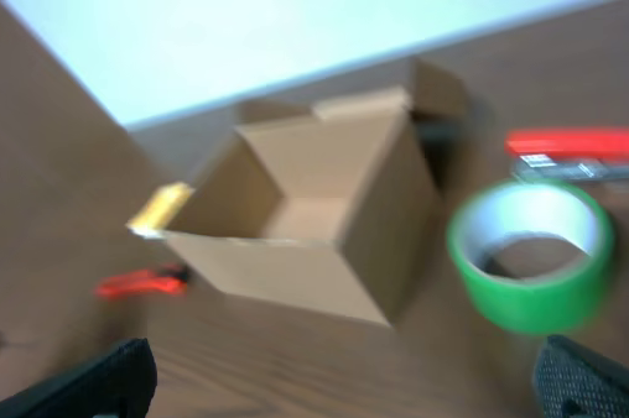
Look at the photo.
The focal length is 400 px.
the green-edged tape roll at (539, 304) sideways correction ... Right: 11.1 centimetres
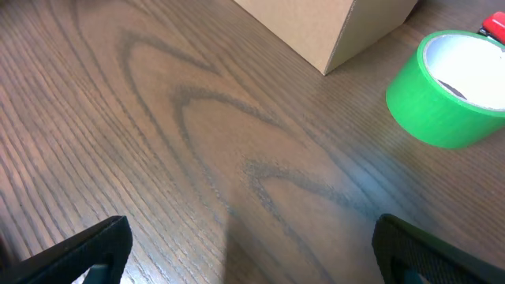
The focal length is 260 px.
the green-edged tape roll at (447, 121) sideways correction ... Right: 14.9 centimetres
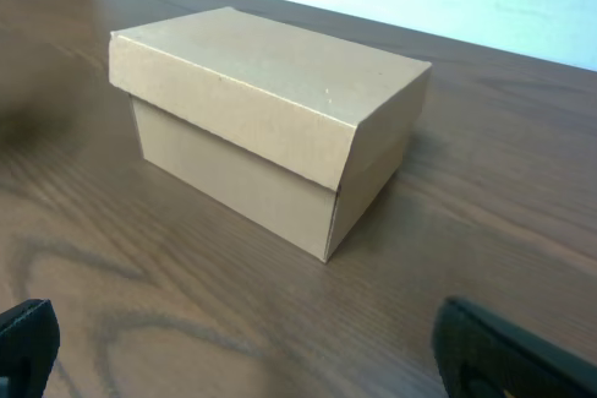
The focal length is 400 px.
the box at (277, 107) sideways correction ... Right: 1.9 centimetres
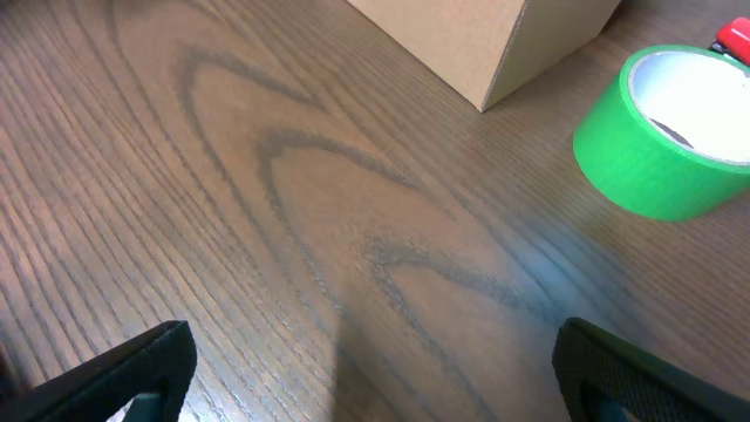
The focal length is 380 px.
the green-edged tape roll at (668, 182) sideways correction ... Right: 15.1 centimetres
